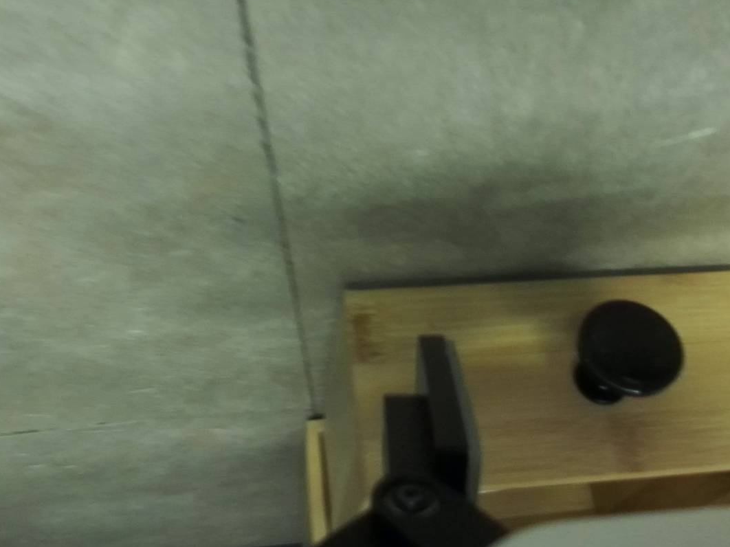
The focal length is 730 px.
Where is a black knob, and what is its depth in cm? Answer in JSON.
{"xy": [630, 347], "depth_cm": 20.9}
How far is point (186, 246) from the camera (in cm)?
21.4
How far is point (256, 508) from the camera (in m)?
0.491
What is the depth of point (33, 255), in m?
0.210
